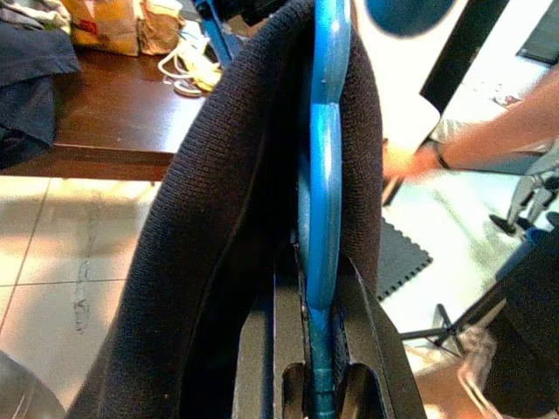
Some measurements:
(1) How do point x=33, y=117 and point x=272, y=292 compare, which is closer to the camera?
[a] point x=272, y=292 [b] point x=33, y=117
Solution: a
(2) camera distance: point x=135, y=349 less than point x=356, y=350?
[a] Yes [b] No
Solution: b
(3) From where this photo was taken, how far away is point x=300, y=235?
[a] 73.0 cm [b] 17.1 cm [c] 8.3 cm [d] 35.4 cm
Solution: c
